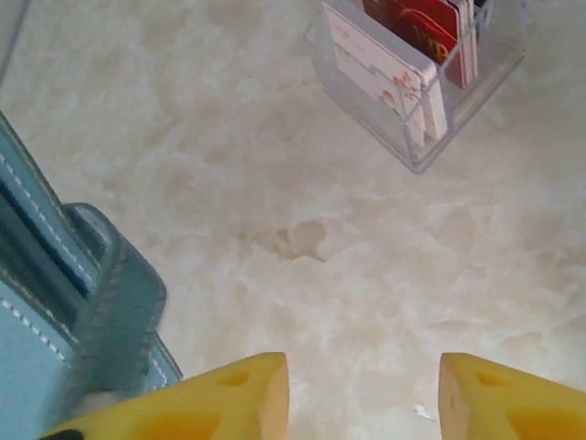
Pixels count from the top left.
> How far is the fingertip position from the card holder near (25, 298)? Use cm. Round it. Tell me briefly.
approx 7 cm
